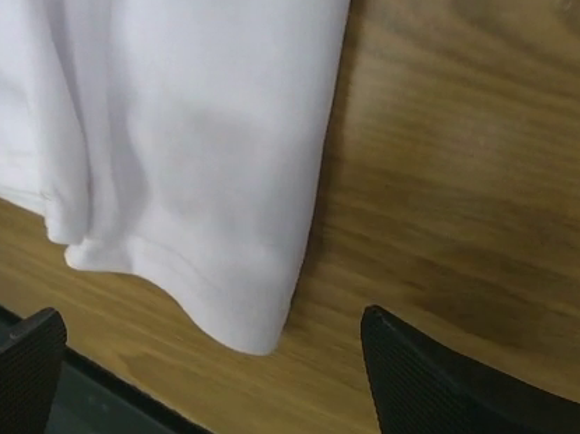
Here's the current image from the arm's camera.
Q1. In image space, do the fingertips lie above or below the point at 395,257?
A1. Below.

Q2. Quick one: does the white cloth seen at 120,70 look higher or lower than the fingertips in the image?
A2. Higher.

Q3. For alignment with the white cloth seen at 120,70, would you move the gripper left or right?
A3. Left.

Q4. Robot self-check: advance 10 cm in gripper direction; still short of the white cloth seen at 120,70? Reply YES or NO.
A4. NO.

